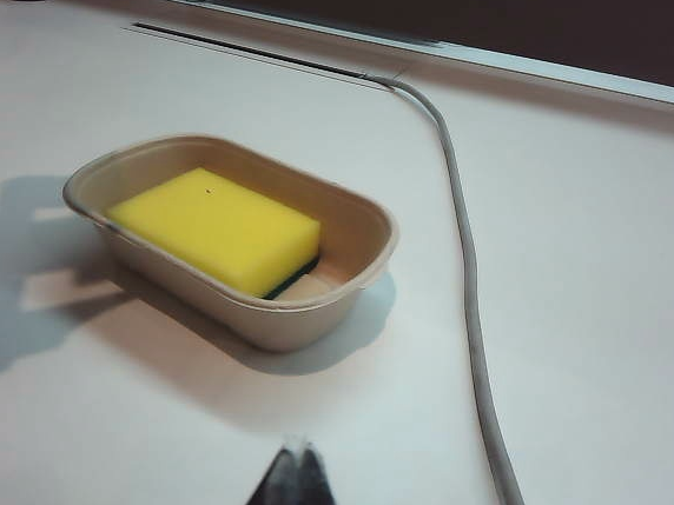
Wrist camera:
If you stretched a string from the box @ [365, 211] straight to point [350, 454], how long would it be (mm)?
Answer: 135
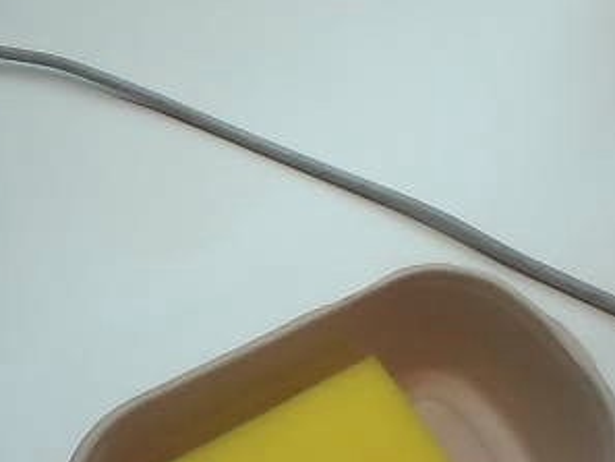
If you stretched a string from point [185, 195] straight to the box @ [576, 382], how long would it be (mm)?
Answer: 203
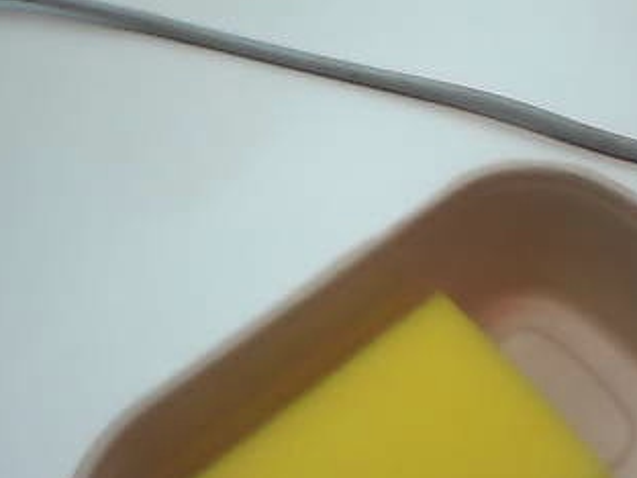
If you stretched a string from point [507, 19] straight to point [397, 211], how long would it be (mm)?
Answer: 106
